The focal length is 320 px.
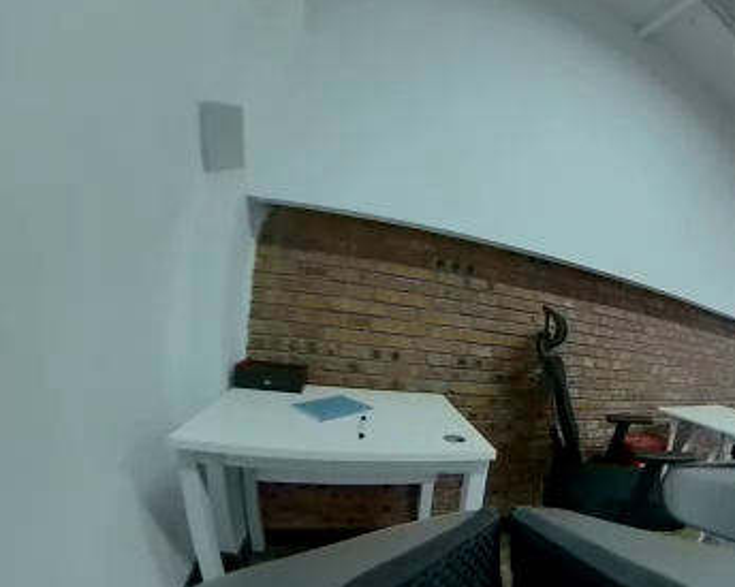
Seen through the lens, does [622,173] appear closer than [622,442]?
No

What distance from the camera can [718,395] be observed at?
135.3 centimetres

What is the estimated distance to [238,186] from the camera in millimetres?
1176

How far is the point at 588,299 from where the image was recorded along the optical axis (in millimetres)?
1381

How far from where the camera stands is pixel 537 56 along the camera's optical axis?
128.5 centimetres

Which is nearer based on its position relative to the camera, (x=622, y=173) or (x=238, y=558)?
(x=238, y=558)

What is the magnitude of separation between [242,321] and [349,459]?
0.767 meters

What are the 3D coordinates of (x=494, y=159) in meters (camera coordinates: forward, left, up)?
(1.251, -0.484, 0.577)

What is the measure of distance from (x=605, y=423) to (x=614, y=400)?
147 millimetres

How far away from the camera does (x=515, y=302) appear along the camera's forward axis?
4.504 ft

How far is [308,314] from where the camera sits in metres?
1.354

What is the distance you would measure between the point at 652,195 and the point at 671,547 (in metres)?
1.975

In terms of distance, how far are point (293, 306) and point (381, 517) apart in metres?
1.012

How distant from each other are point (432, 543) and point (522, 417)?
5.046 ft

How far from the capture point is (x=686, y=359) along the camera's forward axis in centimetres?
136.1

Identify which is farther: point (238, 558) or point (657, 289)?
point (657, 289)

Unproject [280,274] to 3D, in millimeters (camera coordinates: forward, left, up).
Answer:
(1362, 341, 78)

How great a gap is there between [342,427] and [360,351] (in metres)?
0.492

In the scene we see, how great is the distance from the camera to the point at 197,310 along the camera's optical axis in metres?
1.148

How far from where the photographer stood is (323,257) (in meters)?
1.369

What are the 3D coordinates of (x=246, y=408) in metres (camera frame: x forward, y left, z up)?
(0.980, 0.377, -0.328)
